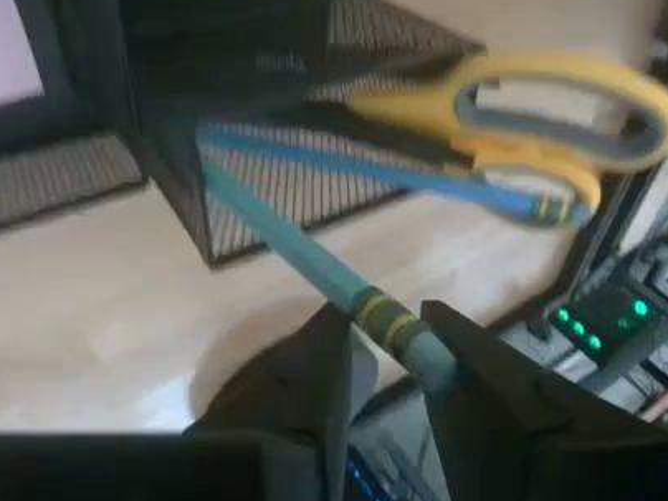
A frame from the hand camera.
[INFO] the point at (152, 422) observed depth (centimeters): 37
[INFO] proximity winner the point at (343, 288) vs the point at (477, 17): point at (343, 288)
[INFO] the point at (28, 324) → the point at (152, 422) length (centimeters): 14
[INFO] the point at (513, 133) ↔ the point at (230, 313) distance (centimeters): 23
